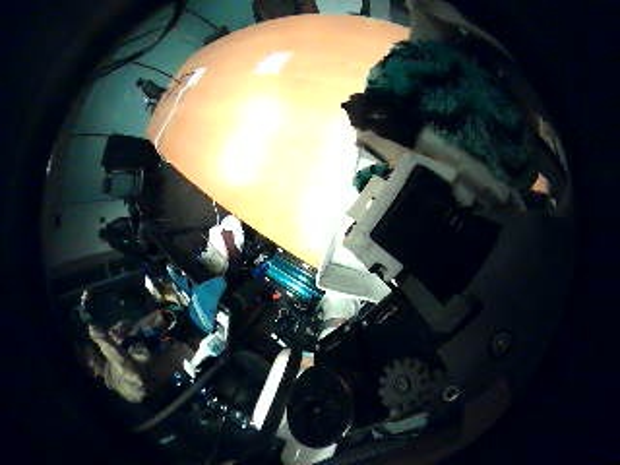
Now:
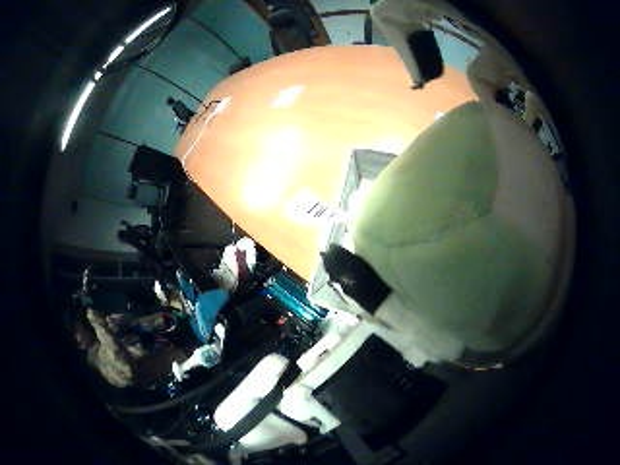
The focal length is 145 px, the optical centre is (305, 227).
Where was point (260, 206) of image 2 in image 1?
[247, 185]
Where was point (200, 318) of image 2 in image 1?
[200, 310]
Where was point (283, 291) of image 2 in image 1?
[277, 270]
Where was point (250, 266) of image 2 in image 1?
[239, 246]
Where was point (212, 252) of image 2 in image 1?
[196, 236]
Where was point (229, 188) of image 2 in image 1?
[209, 168]
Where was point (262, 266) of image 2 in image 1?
[251, 244]
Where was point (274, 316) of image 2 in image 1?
[268, 293]
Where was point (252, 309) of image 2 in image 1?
[249, 291]
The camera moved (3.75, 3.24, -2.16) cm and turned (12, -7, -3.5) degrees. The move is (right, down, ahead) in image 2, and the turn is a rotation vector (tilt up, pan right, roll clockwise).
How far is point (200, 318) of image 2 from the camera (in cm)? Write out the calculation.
Match in image 1: (200, 310)
Lens distortion: too large to triangulate
Estimated depth ≈ 47.7 cm
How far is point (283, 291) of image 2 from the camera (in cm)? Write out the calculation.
Match in image 1: (277, 270)
Lens distortion: small
Without the rotation = (277, 270) rotated by (-12, 7, 3.5) degrees = (290, 303)
Disparity in y = 303 − 291 = 12 px
Pixels from centre = 303 − 227 = 76 px
Depth = (focal length × move down − pixels from centre × move ahead) / disparity = (145 × 3.24 − 76 × (-2.16)) / 12 = (469.8 − (-164.16)) / 12 = 633.96 / 12 = 52.8 cm
